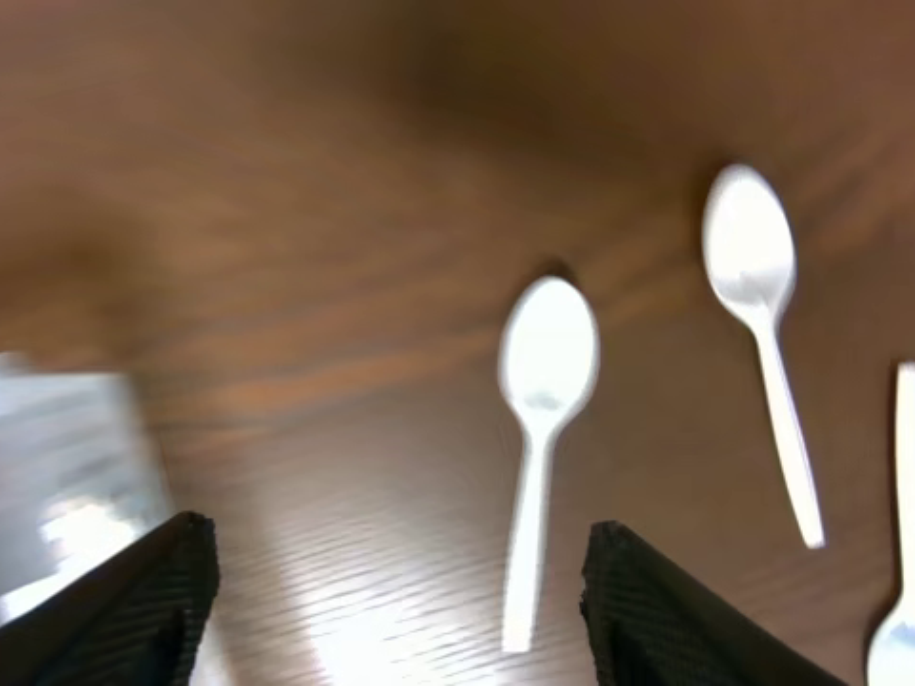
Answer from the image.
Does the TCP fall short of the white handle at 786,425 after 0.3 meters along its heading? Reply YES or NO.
NO

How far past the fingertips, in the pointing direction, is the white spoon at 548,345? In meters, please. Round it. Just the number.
0.18

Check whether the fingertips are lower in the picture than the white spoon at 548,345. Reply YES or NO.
YES

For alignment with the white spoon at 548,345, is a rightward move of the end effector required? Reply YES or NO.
YES

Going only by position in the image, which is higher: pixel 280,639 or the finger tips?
the finger tips

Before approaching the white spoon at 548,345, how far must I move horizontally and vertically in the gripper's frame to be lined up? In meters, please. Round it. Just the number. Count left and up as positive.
-0.07, -0.04

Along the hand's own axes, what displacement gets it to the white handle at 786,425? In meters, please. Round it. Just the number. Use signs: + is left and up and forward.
-0.17, -0.08, 0.16

